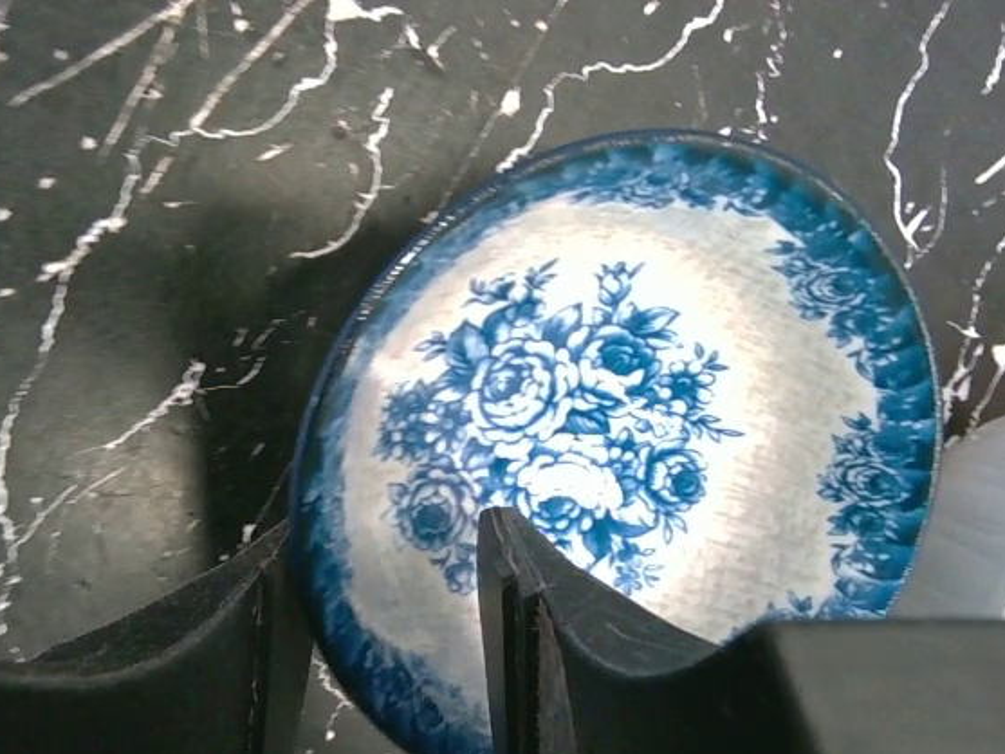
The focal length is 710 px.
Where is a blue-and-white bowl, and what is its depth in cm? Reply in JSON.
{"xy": [657, 347], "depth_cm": 15.7}
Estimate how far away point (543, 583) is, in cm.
9.8
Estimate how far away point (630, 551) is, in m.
0.17
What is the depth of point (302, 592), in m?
0.11
